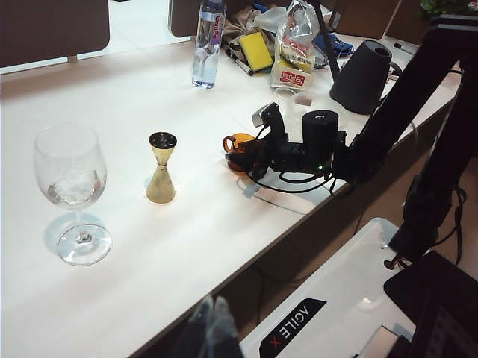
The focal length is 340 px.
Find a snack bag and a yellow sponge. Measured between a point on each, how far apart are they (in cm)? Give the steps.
Snack bag: pixel (294, 60), depth ≈ 95.4 cm
Yellow sponge: pixel (252, 45), depth ≈ 101.9 cm
Gap in the image plane ≈ 13.4 cm
Depth gap = 101.9 - 95.4 = 6.5 cm
Total distance = √(gap in the image plane² + depth gap²) = √(13.4² + 6.5²) = 14.9 cm
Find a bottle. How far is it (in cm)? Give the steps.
Position in the image: (203, 76)
Opposite edges: (196, 42), (220, 45)
Size in pixels = √((220 - 196)² + (45 - 42)²) = 24 px
True size ≈ 6.1 cm
Depth = focal length · true size / size in pixels = 340 · 6.1 / 24 = 86.4 cm
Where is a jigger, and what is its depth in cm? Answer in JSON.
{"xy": [160, 192], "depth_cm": 58.9}
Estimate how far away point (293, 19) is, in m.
0.976
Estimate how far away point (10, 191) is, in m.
0.554
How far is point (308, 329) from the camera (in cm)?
49.9
